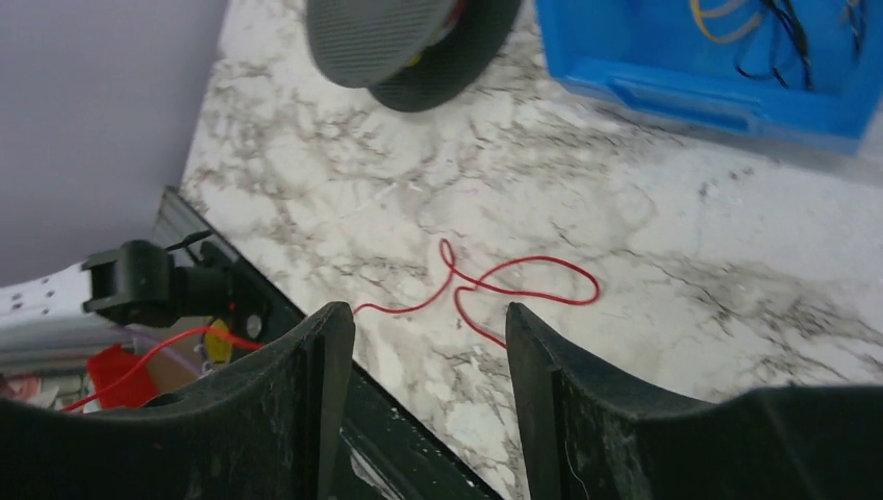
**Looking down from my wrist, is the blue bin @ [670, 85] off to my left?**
No

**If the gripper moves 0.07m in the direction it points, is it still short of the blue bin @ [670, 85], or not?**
Yes

